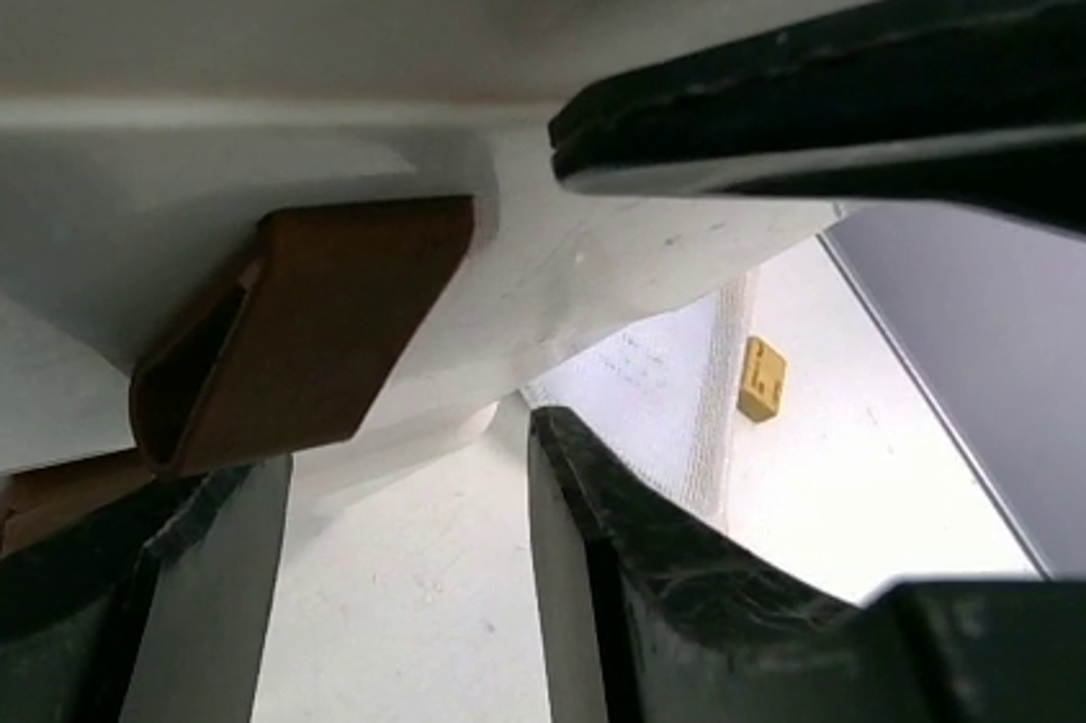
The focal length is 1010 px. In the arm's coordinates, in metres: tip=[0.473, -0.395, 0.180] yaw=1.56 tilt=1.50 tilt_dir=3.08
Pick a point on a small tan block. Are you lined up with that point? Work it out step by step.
Small tan block: pixel (763, 366)
Spot straight below the gripper: (402, 427)
Error right in the image ≈ 0.262 m
Error up in the image ≈ 0.163 m
Image right, in the arm's axes = (cos(yaw), sin(yaw)) = (cos(1.56), sin(1.56)) = (0.011, 1.000)
Image up, in the arm's axes = (-sin(yaw), cos(yaw)) = (-1.000, 0.011)
Move = error right × image right + error up × image up = 0.262 × (0.011, 1.000) + 0.163 × (-1.000, 0.011) = (-0.160, 0.264) m
New position = tip + move = (0.473, -0.395) + (-0.160, 0.264) = (0.313, -0.131) m
Length of the move = √((-0.160)² + 0.264²) = 0.309 m
Lined up (within 0.02 m)? 0.309 ≥ 0.02, so no
